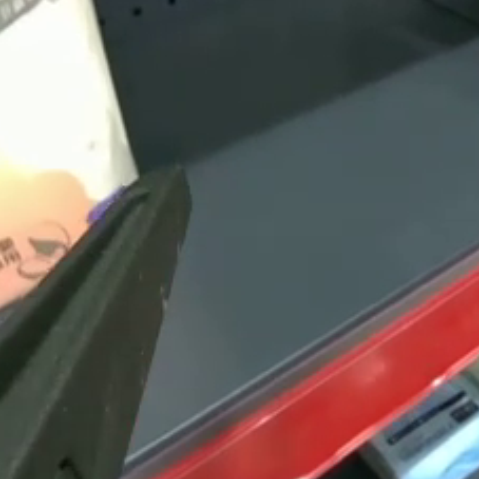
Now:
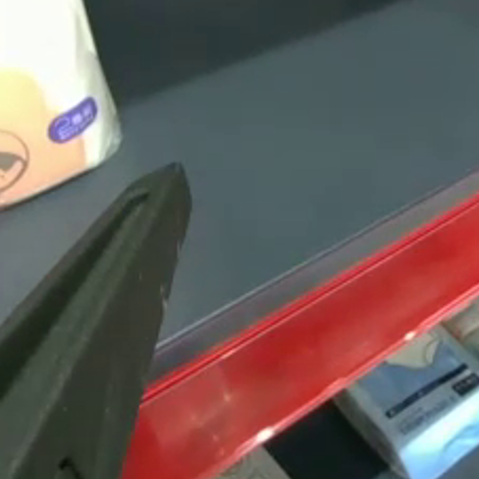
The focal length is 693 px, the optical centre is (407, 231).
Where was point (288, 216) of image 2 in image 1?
[302, 295]
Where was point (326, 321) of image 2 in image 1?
[337, 394]
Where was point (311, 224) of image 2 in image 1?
[323, 304]
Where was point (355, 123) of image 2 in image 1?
[362, 200]
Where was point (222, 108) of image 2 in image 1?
[240, 184]
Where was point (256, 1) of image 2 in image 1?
[268, 68]
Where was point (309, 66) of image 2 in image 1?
[318, 140]
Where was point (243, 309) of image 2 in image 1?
[264, 387]
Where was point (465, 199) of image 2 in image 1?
[461, 277]
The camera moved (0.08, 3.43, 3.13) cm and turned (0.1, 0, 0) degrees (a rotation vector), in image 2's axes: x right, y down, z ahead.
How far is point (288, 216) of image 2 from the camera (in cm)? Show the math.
In image 1: (302, 295)
Lens distortion: small
Without the rotation = (302, 295) rotated by (-0.1, 0, 0) degrees = (302, 296)
Disparity in y = 296 - 216 = 80 px
Pixels from centre = 296 - 231 = 65 px
Depth = (focal length × move down - pixels from centre × move ahead) / disparity = (693 × 3.43 - 65 × 3.13) / 80 = (2376.99 - 203.45) / 80 = 2173.54 / 80 = 27.2 cm
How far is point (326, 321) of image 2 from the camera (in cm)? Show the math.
In image 1: (337, 394)
Lens distortion: small
Without the rotation = (337, 394) rotated by (-0.1, 0, 0) degrees = (337, 395)
Disparity in y = 395 - 321 = 74 px
Pixels from centre = 395 - 231 = 164 px
Depth = (focal length × move down - pixels from centre × move ahead) / disparity = (693 × 3.43 - 164 × 3.13) / 74 = (2376.99 - 513.32) / 74 = 1863.67 / 74 = 25.2 cm
